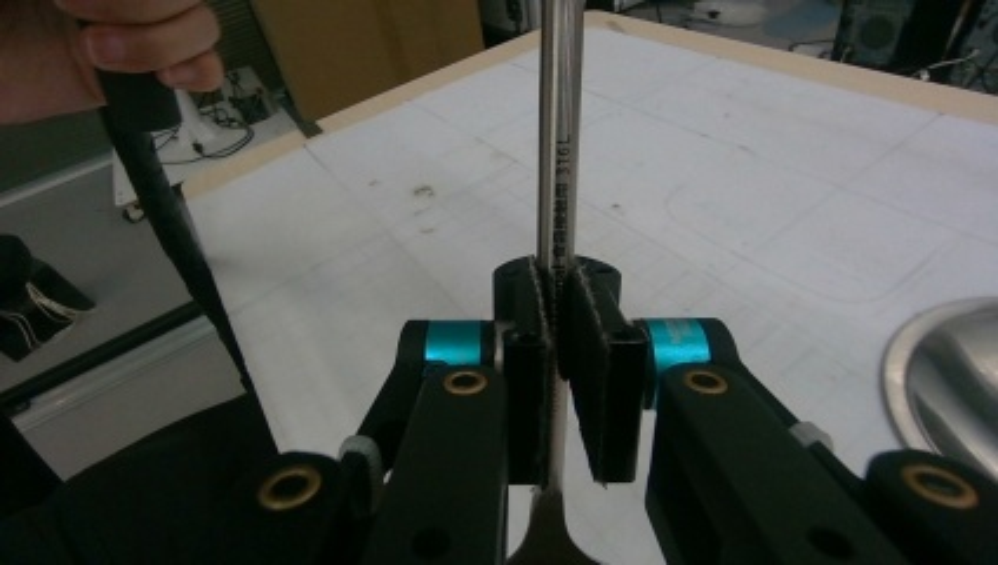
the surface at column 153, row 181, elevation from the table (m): 0.085
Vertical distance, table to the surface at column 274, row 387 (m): 0.000
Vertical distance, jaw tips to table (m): 0.137
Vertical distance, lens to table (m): 0.219
